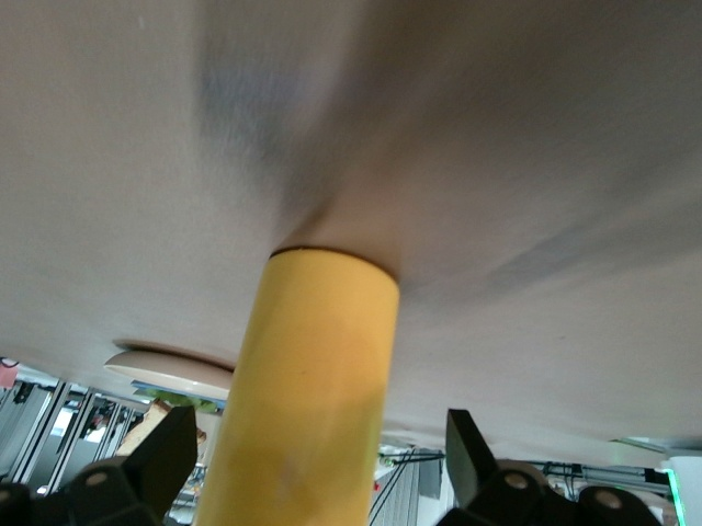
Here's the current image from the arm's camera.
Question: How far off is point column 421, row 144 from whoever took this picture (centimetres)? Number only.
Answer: 10.9

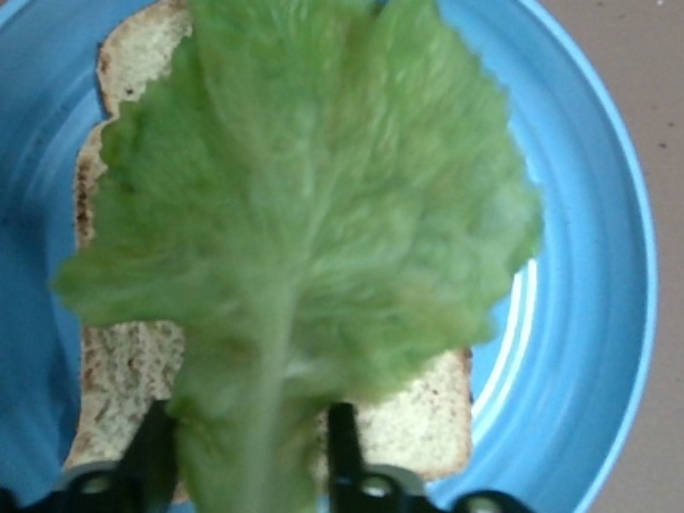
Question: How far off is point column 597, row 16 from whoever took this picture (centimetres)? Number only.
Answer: 20.3

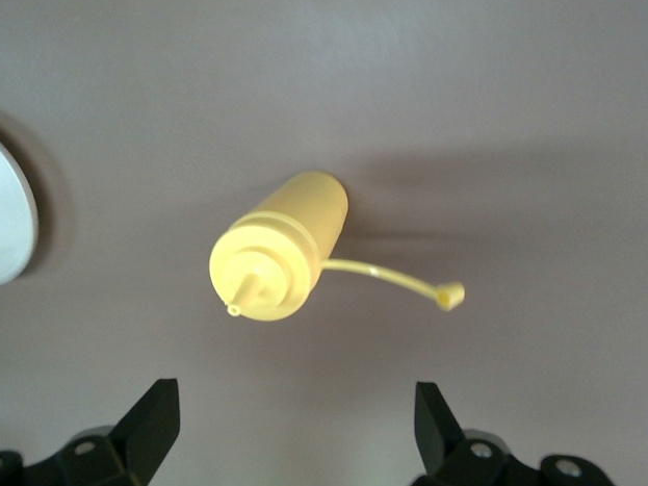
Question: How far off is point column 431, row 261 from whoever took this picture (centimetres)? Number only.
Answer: 38.6

